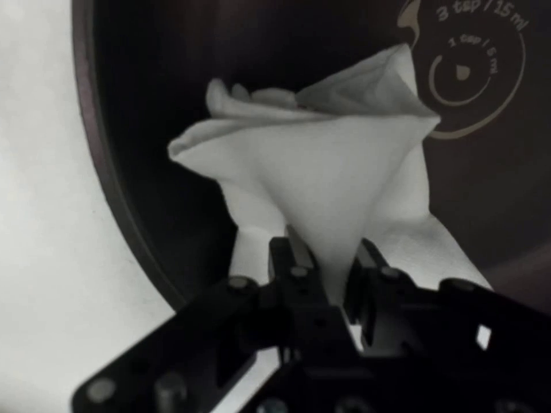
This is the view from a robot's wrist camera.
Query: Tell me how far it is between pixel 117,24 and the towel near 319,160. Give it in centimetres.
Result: Approx. 8.5 centimetres
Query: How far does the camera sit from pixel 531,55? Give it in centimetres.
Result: Approx. 19.8 centimetres
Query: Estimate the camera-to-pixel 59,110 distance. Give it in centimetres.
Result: Approx. 18.1 centimetres
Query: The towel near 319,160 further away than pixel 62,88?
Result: Nope
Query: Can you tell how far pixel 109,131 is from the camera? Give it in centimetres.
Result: Approx. 14.5 centimetres
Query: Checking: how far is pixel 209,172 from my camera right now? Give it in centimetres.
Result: Approx. 16.2 centimetres
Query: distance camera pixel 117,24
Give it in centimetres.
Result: Approx. 14.3 centimetres
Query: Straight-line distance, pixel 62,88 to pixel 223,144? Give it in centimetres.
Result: Approx. 8.2 centimetres
